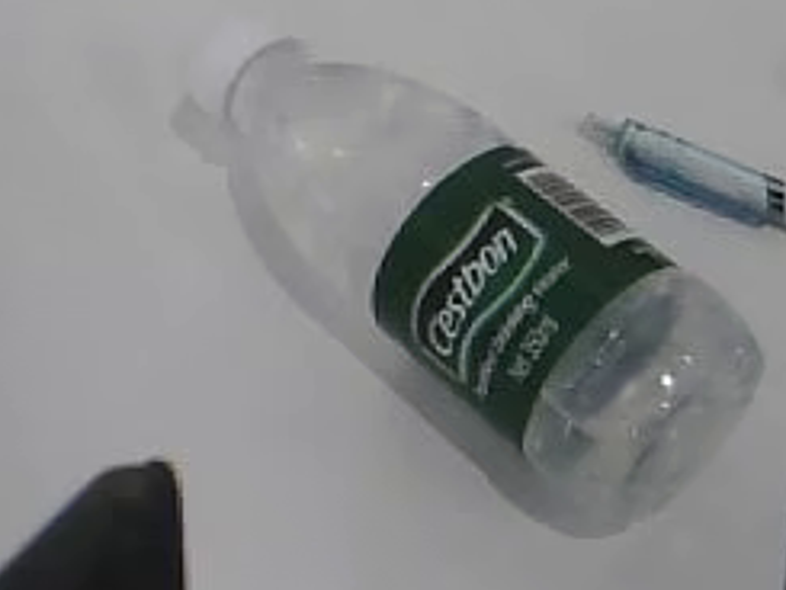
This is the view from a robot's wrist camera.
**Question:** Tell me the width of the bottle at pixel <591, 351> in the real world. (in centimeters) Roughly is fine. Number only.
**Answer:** 6

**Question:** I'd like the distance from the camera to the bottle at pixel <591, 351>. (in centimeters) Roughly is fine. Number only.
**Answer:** 35

